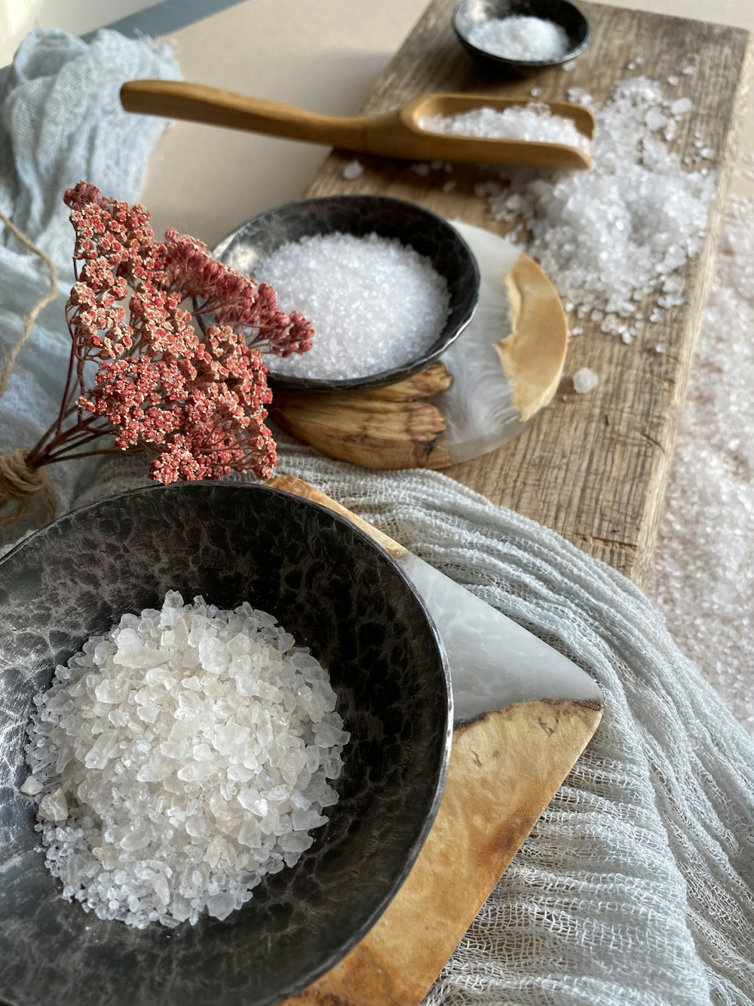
- the wooden salt scoop distance from viewpoint (centimetres): 49.4
- the black bowl with fine salt at (360, 286) z distance from camera (centimetres): 41.3
- the black ceramic bowl at (360, 226) → the pile of white salt crystal at (181, 761) length (centimetres): 20.7
- the black ceramic bowl at (360, 226) z distance from camera (centimetres): 44.1
- the pile of white salt crystal at (181, 761) camera range (centimetres): 31.0
- more distant of the point at (549, 612) / the point at (728, 546): point at (728, 546)
- the point at (213, 690) depth estimate (centimetres): 31.9
- the point at (524, 752) depth from viewpoint (centimetres): 33.9
